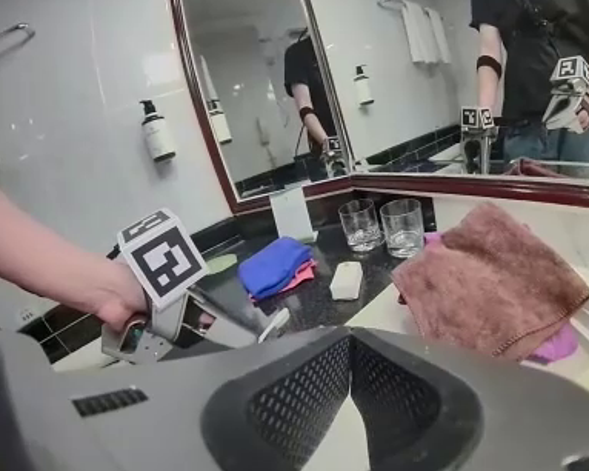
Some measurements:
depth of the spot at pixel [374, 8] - 77.2 cm
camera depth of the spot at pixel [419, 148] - 109.9 cm
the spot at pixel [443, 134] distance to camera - 119.7 cm
